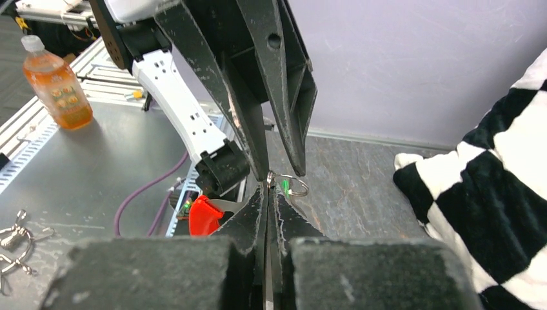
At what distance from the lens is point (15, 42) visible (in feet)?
7.608

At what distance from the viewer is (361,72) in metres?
0.685

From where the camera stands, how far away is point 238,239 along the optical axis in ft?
0.252

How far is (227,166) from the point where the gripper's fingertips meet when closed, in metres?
0.319

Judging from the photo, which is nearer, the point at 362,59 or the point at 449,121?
the point at 362,59

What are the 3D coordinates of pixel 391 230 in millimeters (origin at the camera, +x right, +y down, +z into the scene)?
(244, 153, 567)

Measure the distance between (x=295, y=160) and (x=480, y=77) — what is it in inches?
28.47

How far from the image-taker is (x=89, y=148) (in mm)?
630

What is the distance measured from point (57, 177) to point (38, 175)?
0.039 metres

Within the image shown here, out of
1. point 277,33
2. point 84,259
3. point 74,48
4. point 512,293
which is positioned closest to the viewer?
point 84,259

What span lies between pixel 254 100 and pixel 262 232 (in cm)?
14.7

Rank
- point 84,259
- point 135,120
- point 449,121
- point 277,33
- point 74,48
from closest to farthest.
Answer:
point 84,259
point 277,33
point 135,120
point 449,121
point 74,48

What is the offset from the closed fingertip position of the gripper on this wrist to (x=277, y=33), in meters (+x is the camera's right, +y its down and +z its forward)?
(0.005, -0.085, 0.007)

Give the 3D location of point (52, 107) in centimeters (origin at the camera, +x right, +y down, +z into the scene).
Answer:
(-47.9, -10.6, 60.3)

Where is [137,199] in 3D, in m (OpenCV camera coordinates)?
(-0.271, 0.087, 0.558)

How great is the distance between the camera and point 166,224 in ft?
1.733

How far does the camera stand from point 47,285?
0.438 m

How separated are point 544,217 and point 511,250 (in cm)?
6.6

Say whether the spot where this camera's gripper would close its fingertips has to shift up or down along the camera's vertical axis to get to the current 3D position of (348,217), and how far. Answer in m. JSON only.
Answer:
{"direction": "down", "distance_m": 0.111}

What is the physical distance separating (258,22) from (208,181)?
33.7 centimetres

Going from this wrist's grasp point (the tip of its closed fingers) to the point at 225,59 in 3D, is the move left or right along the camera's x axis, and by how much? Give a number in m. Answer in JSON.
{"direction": "left", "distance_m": 0.028}

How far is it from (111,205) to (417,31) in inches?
28.86

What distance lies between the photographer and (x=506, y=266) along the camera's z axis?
42.4cm

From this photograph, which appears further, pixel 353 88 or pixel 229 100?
pixel 353 88

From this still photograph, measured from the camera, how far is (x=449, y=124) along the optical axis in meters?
0.773

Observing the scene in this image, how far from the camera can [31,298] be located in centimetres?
42.5
